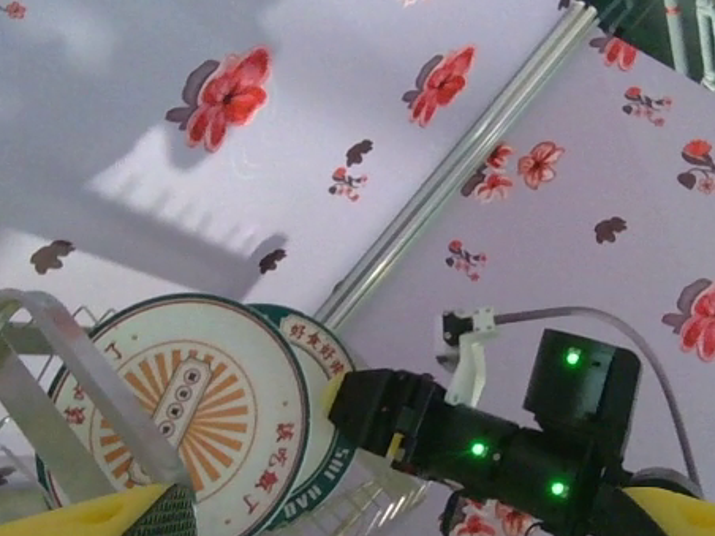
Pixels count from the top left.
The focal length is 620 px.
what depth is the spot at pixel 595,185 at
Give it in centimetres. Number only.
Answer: 80.8
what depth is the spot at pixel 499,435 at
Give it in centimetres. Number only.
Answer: 41.7
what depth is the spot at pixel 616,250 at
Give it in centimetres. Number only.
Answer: 77.5
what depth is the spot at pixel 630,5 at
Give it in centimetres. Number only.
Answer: 360.9
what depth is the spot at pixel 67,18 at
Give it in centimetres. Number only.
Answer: 49.5
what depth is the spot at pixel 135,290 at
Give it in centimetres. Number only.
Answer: 70.5
